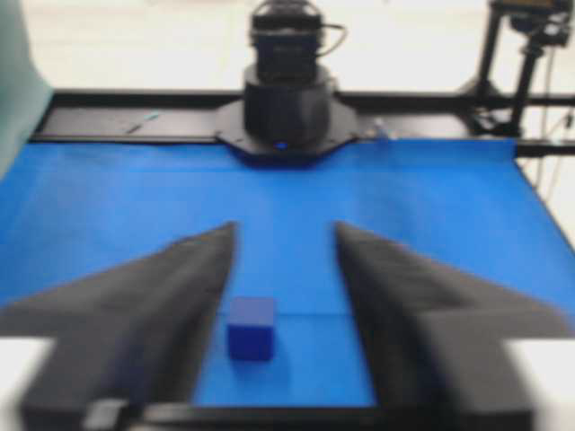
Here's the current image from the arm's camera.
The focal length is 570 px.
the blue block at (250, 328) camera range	48.0 centimeters
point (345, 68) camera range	262.6 centimeters
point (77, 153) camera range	79.0 centimeters
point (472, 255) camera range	62.5 centimeters
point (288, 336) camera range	52.7 centimeters
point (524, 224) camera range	67.1 centimeters
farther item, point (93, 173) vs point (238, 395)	point (93, 173)
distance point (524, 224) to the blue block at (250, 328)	37.6 centimeters
